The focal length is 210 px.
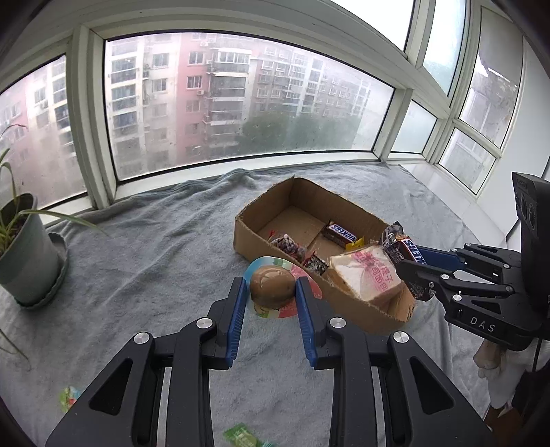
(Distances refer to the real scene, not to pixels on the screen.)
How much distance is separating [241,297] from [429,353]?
32.3 cm

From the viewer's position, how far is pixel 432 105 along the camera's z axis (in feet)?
2.117

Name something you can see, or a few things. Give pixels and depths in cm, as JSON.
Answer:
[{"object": "colourful wrapper", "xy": [272, 287], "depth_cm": 10.3}, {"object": "wrapped bread slice", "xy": [366, 279], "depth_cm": 24.6}, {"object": "cardboard box", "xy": [253, 241], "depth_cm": 25.3}, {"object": "bar", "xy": [404, 249], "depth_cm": 16.2}]

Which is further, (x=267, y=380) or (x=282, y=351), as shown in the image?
(x=282, y=351)

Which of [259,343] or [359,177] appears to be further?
[359,177]

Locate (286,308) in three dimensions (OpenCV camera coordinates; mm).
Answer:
(8, 42, 108)

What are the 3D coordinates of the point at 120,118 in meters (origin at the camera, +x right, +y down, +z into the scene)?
(-0.259, -0.190, 0.259)

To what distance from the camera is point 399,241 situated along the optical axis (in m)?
0.166

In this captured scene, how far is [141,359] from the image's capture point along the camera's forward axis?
1.84 inches

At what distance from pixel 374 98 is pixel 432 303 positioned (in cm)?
61.2

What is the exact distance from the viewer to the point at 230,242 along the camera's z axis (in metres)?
0.310

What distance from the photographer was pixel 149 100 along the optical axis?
0.270 metres

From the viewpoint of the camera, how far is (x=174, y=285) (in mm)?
242

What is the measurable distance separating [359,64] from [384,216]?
1.308 ft

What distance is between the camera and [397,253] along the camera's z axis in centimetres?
16.7

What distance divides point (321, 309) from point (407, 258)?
0.128m

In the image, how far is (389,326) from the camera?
0.199 metres

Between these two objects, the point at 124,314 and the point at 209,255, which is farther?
the point at 209,255
